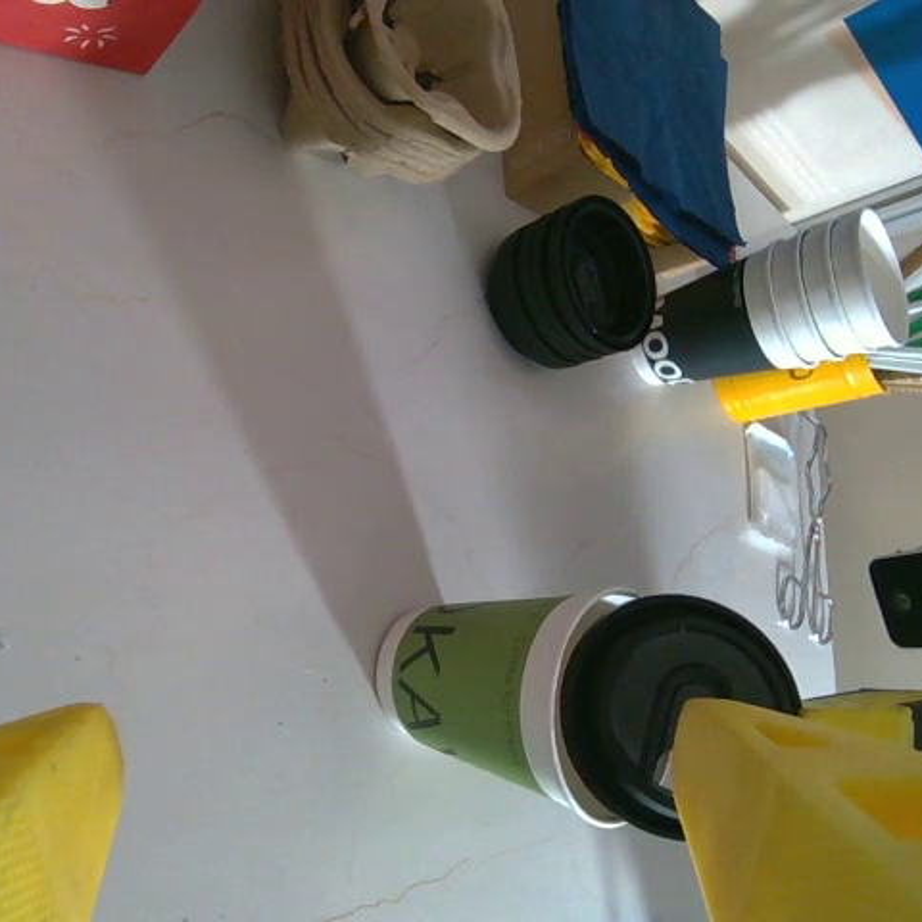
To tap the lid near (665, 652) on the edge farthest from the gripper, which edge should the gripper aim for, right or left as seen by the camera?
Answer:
right
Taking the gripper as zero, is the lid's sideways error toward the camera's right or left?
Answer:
right
